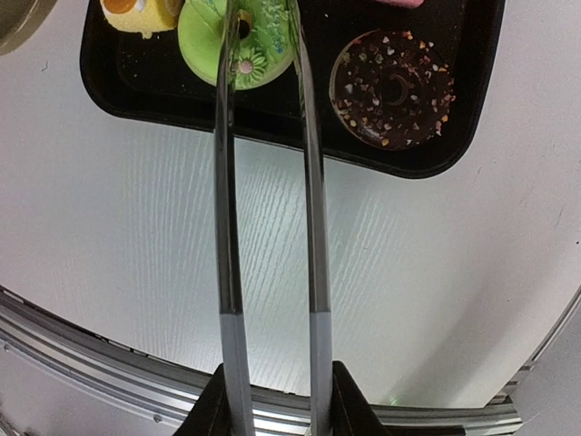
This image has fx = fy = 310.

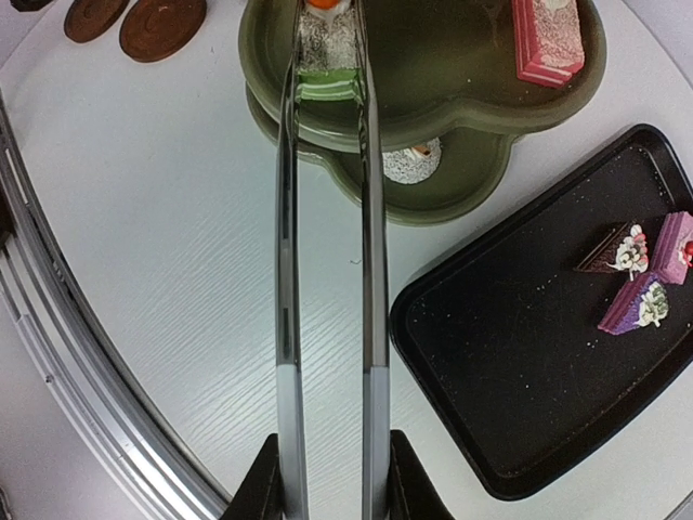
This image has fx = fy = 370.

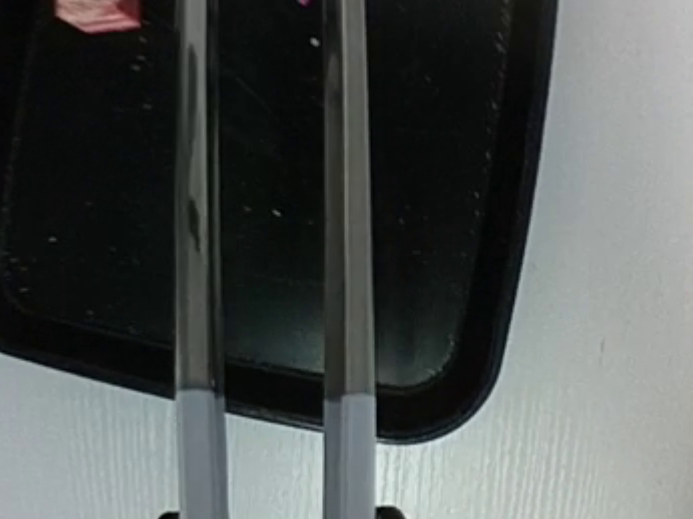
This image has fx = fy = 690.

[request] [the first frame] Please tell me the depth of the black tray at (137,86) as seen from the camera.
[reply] 17.4 cm
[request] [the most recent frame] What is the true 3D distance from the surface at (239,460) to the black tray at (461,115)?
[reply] 17.7 cm
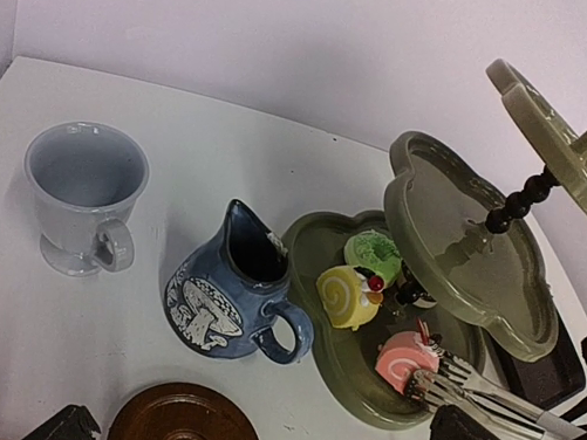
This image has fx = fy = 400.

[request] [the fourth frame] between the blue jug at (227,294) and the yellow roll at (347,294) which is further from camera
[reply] The yellow roll
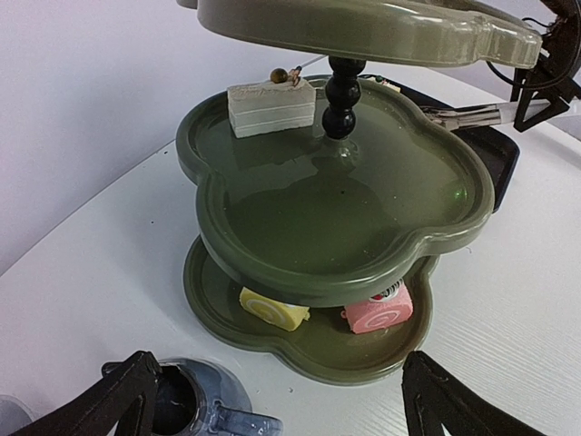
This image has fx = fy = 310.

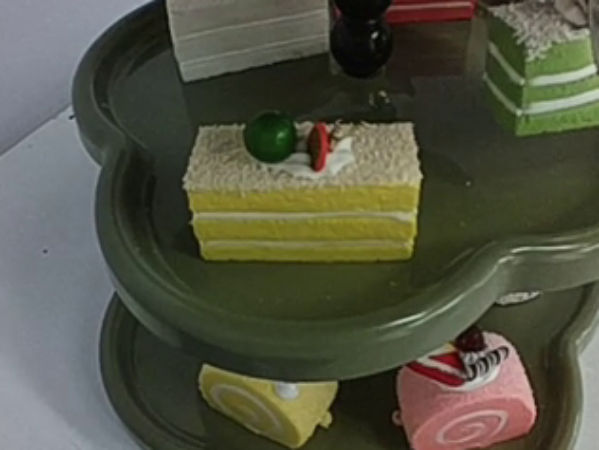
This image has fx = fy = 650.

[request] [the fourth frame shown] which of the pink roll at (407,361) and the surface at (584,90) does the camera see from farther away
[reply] The surface at (584,90)
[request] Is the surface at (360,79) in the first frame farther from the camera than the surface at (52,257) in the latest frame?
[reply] Nope
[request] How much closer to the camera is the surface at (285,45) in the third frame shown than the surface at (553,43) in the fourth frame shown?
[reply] 26.6 cm
